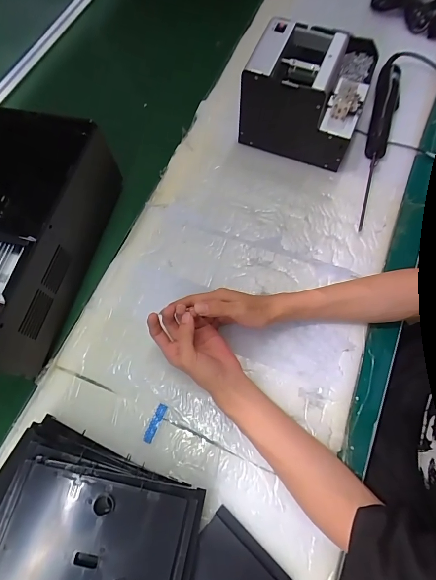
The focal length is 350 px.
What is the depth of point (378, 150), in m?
0.579
